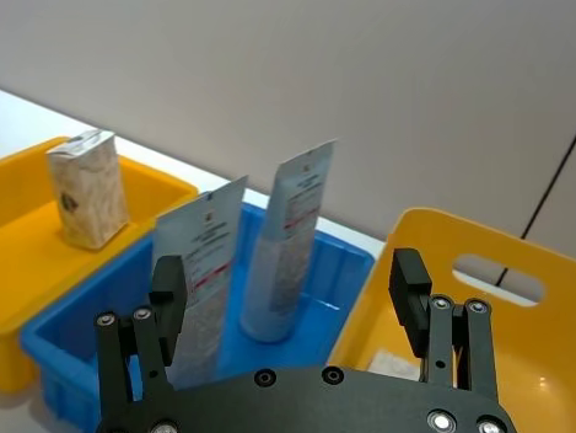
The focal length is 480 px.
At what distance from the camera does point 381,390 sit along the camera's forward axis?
0.115 meters

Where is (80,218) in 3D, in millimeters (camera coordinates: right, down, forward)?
(-191, 2, 438)

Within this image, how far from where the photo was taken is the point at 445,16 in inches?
18.53

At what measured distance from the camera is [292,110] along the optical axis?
580mm

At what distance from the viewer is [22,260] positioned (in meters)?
0.434

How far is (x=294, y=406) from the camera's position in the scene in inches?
4.34

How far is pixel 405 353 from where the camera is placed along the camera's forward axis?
0.411 metres

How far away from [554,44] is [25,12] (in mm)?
675

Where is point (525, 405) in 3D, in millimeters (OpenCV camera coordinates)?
(205, 163, 422)

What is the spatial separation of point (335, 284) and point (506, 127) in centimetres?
23.7

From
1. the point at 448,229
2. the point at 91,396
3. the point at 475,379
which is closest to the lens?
the point at 475,379

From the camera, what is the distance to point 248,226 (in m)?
0.465

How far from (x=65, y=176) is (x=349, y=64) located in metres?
0.314

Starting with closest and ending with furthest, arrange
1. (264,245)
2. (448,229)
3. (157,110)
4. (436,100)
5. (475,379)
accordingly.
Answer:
(475,379) < (264,245) < (448,229) < (436,100) < (157,110)

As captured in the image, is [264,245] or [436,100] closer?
[264,245]

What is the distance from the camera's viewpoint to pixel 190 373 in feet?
0.973

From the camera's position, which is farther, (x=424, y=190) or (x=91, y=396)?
(x=424, y=190)

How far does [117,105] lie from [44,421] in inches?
19.16

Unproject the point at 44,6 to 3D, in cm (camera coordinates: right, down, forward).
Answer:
(-33.9, -29.3, 65.4)

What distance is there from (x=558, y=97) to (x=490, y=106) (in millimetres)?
60

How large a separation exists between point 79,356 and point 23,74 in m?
0.569

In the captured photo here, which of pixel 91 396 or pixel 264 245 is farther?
pixel 264 245

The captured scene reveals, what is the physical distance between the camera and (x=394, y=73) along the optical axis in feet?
1.685
